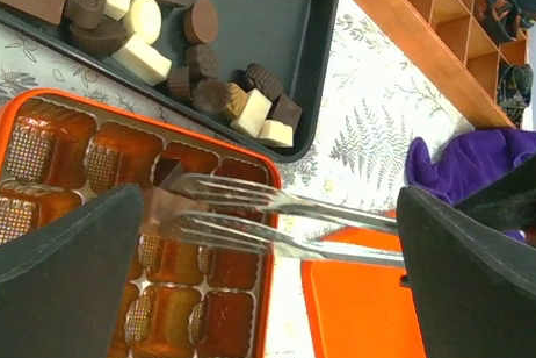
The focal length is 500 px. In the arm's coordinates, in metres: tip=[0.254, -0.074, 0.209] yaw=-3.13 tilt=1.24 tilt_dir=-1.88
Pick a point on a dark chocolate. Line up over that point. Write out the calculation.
Dark chocolate: at (200, 22)
Going straight down, the gripper lands at: (41, 221)
Gap right in the image ≈ 0.093 m
Gap up in the image ≈ 0.150 m
Image right, in the arm's axes = (cos(yaw), sin(yaw)) = (cos(-3.13), sin(-3.13)) = (-1.000, -0.012)
Image up, in the arm's axes = (-sin(yaw), cos(yaw)) = (0.012, -1.000)
Move = gap right × image right + gap up × image up = 0.093 × (-1.000, -0.012) + 0.150 × (0.012, -1.000) = (-0.091, -0.151) m
New position = tip + move = (0.254, -0.074) + (-0.091, -0.151) = (0.163, -0.225) m
Length of the move = √((-0.091)² + (-0.151)²) = 0.176 m
Lined up to begin with (within 0.02 m)? 0.176 ≥ 0.02, so no
